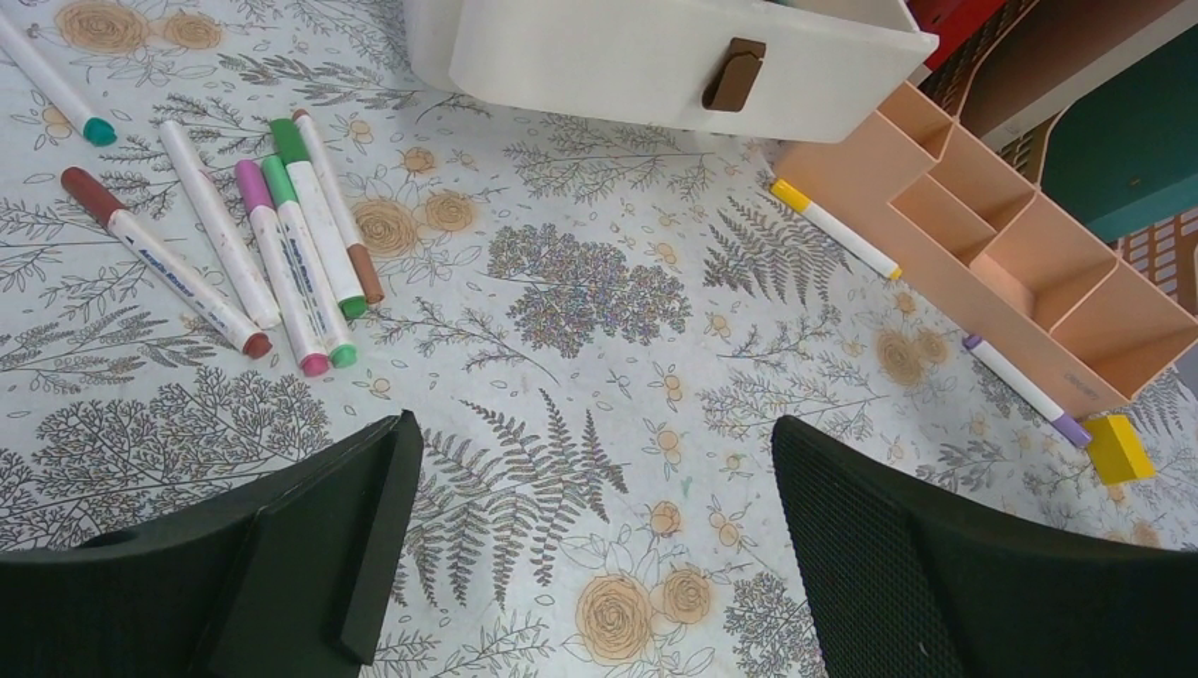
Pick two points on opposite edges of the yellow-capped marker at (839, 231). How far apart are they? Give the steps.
True size ≈ 12.3 cm
Edges: (774, 184), (899, 276)
Size in pixels = √((899 - 774)² + (276 - 184)²) = 155 px
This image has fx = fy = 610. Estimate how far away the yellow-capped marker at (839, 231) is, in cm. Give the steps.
Depth = focal length × true size / size in pixels = 610 × 12.3 / 155 = 48.4 cm
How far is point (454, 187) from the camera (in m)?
0.365
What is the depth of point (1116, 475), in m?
0.464
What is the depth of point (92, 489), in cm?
23.8
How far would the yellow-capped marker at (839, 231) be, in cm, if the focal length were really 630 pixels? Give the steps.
Depth = focal length × true size / size in pixels = 630 × 12.3 / 155 = 50.0 cm
